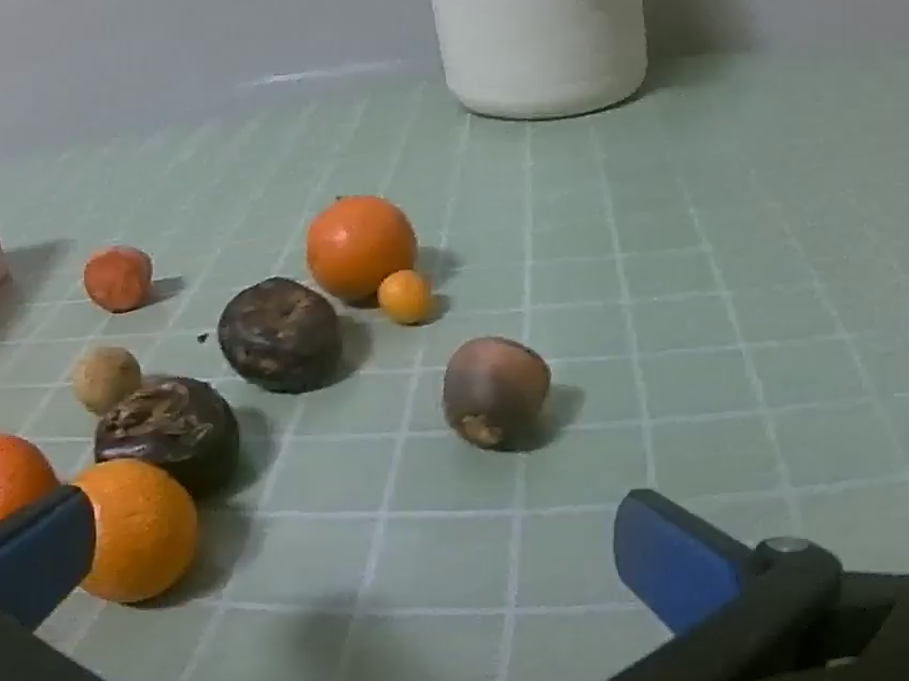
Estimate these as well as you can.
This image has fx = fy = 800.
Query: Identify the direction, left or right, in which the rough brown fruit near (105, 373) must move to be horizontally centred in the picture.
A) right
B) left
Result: A)
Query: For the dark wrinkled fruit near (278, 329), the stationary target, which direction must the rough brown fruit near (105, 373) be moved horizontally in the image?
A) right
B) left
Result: A)
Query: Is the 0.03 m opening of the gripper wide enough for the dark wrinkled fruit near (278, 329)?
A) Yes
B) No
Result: B)
